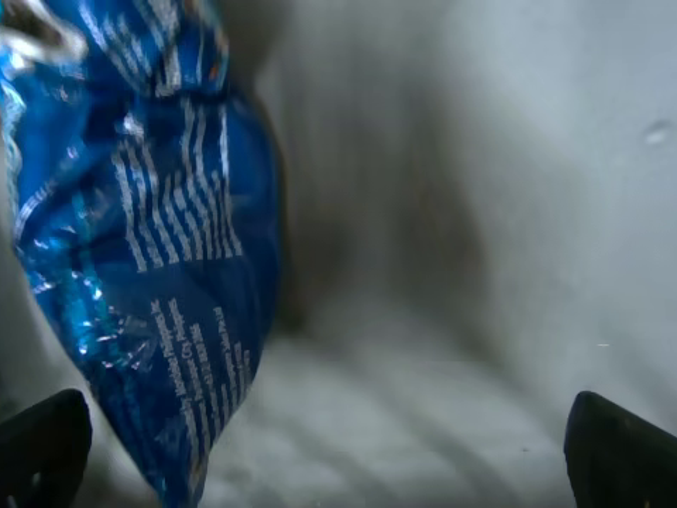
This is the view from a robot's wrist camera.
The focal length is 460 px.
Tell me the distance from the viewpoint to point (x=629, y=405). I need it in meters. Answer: around 0.144 meters
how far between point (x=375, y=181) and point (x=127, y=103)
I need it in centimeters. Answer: around 6.1 centimeters
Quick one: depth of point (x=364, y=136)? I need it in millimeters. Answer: around 116 millimeters
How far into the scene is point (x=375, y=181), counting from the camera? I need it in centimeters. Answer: around 12.0 centimeters
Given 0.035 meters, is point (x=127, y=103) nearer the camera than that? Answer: no
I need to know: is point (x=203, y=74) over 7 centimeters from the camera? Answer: yes
